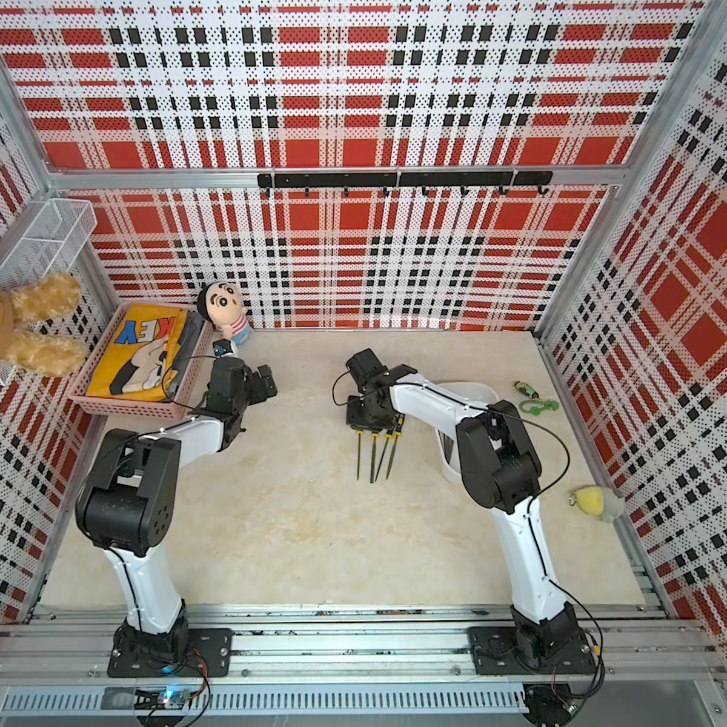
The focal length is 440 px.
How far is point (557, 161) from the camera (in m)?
0.912
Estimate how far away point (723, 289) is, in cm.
72.8
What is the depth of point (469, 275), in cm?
116.4
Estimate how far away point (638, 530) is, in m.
0.927
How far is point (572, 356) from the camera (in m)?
1.161
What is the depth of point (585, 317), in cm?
110.4
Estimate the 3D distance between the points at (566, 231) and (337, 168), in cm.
56.5
